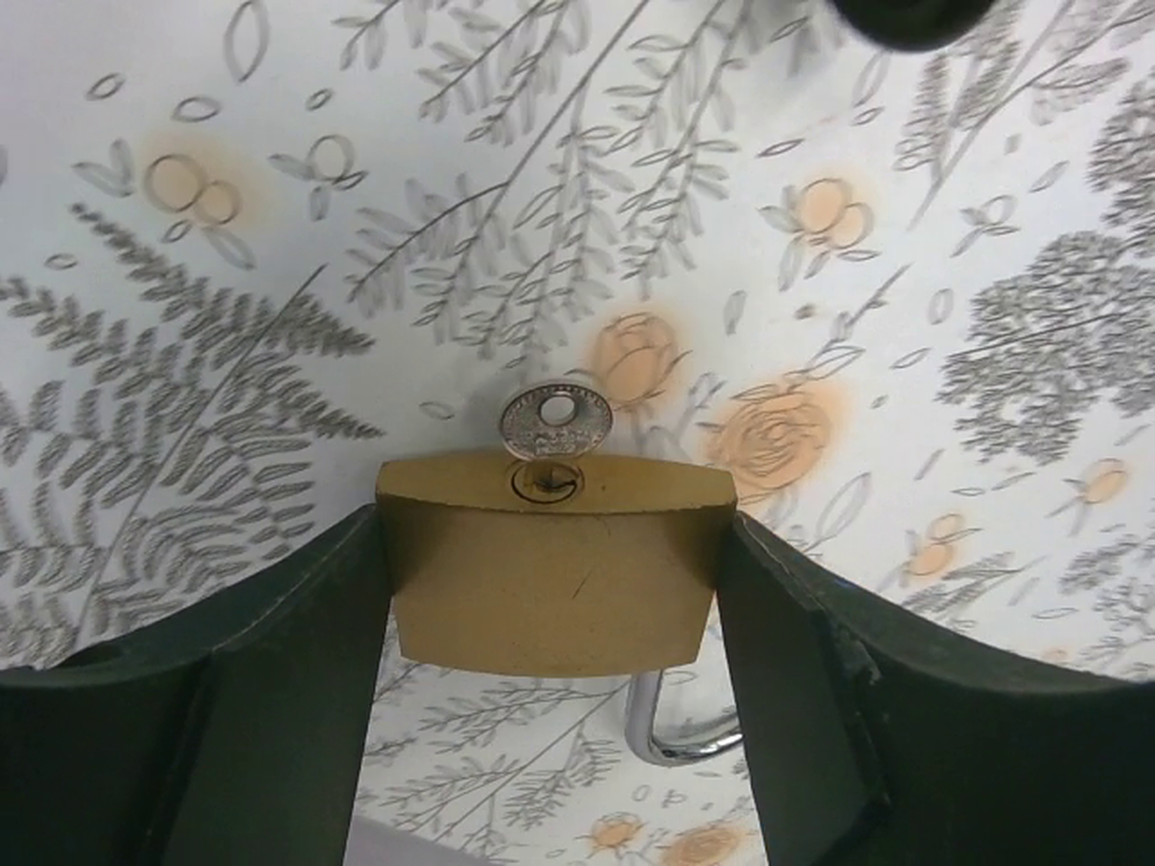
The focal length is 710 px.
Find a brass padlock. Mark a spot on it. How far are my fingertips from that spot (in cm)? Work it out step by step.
Where the fingertips would meet: at (556, 525), depth ≈ 14.9 cm
Brass padlock: at (560, 563), depth ≈ 13.1 cm
Forward = object depth - fingertip depth = 13.1 - 14.9 = -1.8 cm
Right of the fingertips ≈ 0.1 cm
Down from the fingertips ≈ 0.5 cm
Straight-line distance = sqrt(forward^2 + right^2 + down^2) = sqrt((-1.8)^2 + 0.1^2 + 0.5^2) = 1.9 cm
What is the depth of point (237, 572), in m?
0.152
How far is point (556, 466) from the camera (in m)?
0.139
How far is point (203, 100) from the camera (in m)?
0.104
